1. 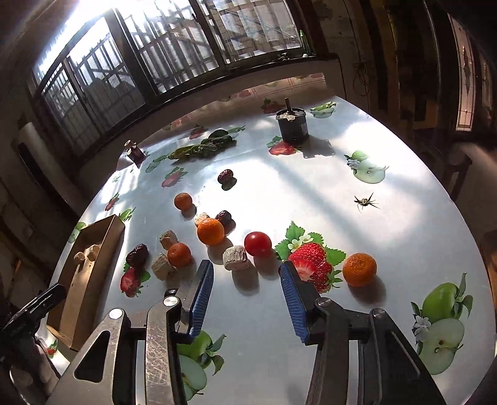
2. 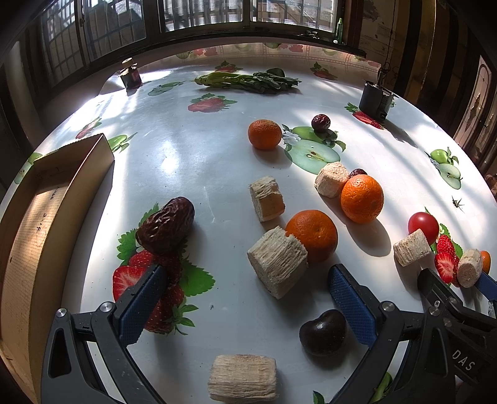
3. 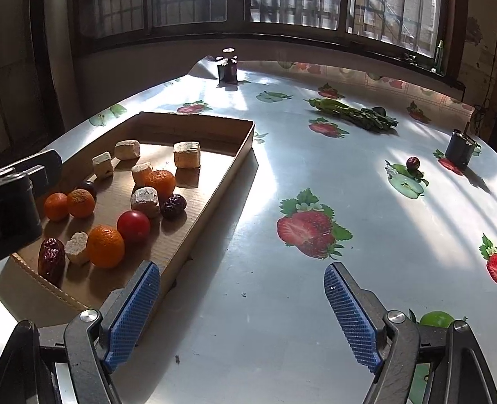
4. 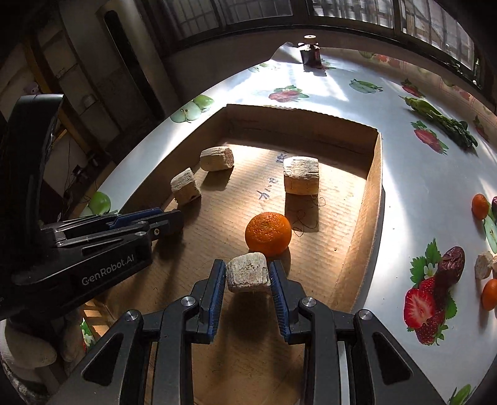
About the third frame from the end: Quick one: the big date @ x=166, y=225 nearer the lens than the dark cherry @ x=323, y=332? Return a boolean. False
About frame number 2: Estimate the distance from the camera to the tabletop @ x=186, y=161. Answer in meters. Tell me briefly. The tabletop @ x=186, y=161 appears at a camera distance of 0.173m.
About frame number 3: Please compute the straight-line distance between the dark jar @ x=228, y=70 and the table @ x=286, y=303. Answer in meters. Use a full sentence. Measured point to point, the dark jar @ x=228, y=70 and the table @ x=286, y=303 are 0.654m apart.
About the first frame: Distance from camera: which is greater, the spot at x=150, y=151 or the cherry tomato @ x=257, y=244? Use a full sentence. Between the spot at x=150, y=151 and the cherry tomato @ x=257, y=244, the object deeper in the scene is the spot at x=150, y=151.
